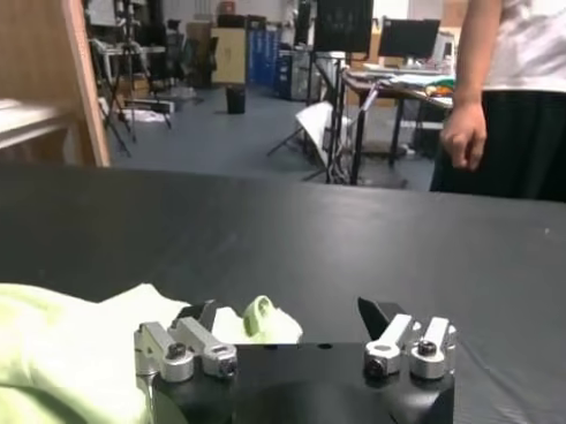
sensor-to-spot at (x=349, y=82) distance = 88 inches
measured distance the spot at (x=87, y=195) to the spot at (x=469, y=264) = 19 inches
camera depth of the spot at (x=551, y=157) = 29 inches
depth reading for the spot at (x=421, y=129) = 145 inches
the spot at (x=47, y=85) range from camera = 54 inches
